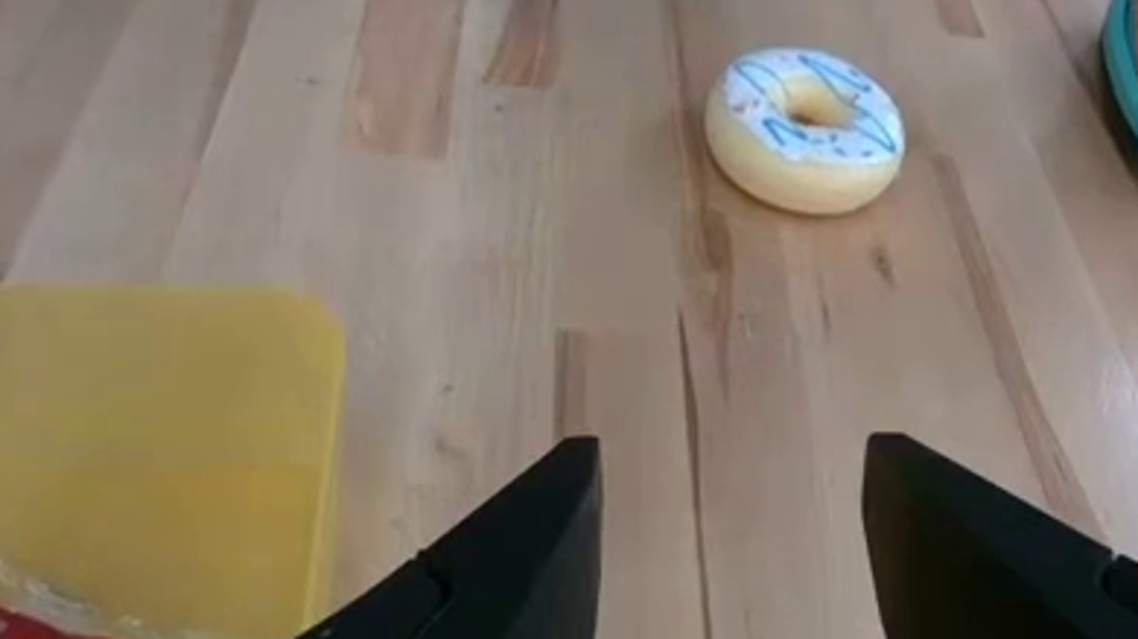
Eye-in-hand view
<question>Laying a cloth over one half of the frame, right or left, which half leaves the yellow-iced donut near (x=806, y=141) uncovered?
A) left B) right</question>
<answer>A) left</answer>
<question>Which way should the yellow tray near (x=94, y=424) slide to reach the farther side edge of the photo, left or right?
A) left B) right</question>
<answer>B) right</answer>
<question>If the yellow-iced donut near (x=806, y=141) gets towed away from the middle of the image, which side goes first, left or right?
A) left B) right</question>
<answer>B) right</answer>
